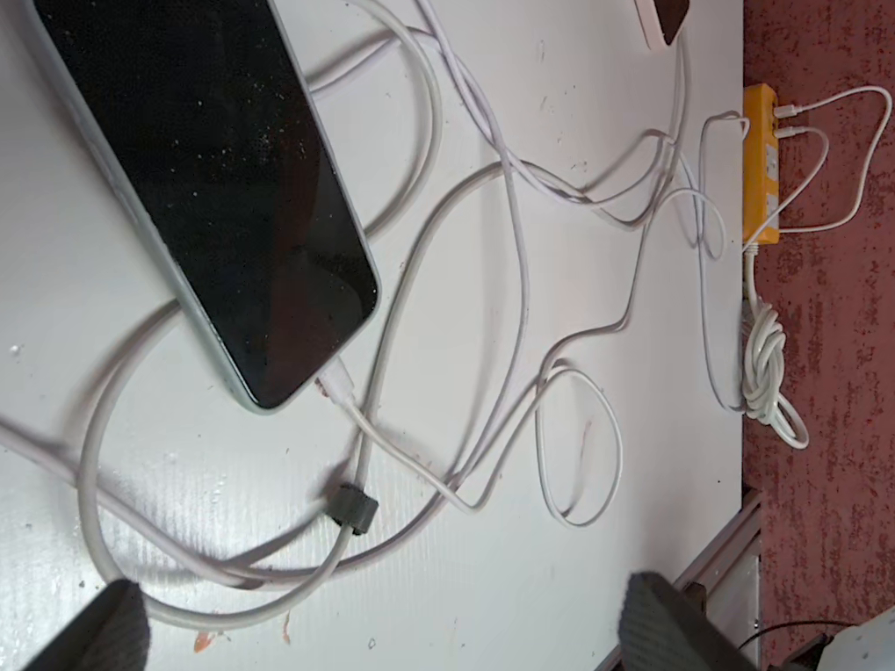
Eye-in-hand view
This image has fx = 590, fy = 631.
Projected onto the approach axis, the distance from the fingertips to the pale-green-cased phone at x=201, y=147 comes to 12 centimeters.
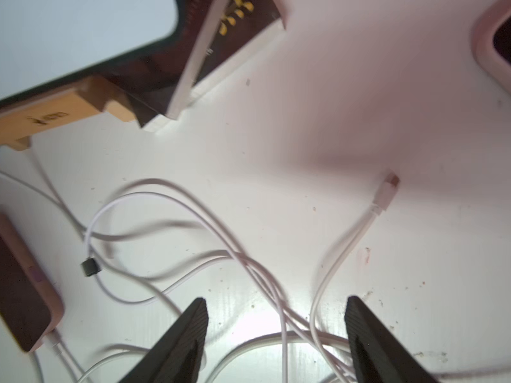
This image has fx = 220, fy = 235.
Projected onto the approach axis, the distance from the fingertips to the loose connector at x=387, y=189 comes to 8 centimeters.
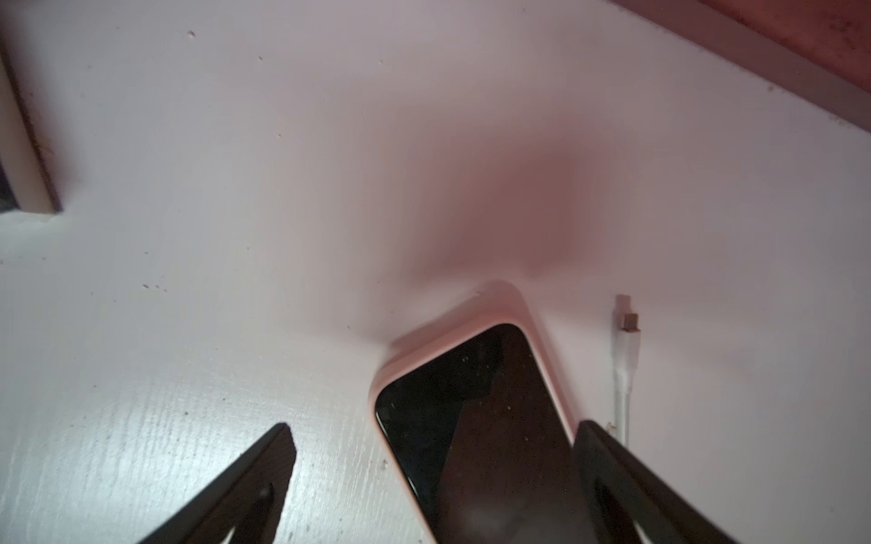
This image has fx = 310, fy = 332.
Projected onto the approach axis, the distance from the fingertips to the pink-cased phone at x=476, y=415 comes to 3 centimeters.
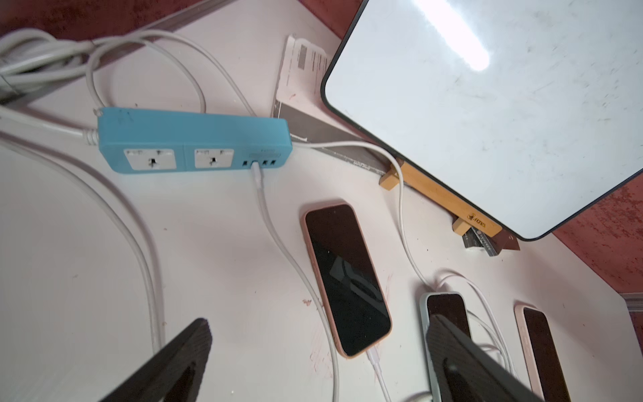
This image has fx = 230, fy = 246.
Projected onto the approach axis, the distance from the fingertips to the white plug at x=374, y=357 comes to 8 centimeters.
